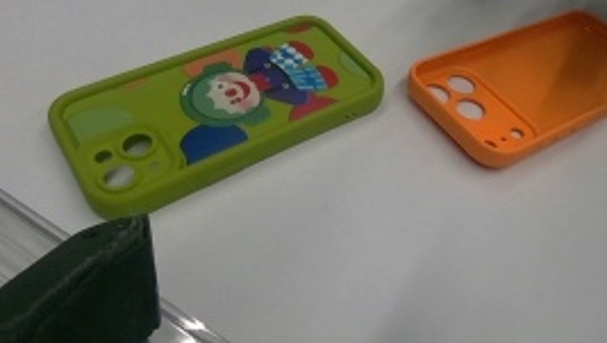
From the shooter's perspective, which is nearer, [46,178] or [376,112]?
[46,178]

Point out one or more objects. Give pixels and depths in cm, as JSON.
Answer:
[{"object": "green phone case", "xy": [217, 107], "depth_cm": 24.2}]

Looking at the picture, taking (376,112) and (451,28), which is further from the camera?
(451,28)

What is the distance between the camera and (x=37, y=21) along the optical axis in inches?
11.76

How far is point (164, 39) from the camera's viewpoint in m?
0.29

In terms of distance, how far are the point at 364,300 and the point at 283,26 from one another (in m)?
0.16

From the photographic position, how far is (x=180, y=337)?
0.588ft

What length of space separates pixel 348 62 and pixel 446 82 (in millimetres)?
56

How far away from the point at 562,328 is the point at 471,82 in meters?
0.14

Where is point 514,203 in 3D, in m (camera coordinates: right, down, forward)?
(0.100, 0.015, 0.223)

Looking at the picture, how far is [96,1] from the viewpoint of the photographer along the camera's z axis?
1.030 ft

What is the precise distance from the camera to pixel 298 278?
196 mm

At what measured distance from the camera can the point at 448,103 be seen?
26.0 centimetres

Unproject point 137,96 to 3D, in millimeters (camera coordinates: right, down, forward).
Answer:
(-78, -35, 245)

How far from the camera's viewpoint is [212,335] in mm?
180

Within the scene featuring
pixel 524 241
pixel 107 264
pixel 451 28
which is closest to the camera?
pixel 107 264

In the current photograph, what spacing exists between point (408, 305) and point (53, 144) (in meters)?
0.17

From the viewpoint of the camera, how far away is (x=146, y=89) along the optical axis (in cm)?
24.9
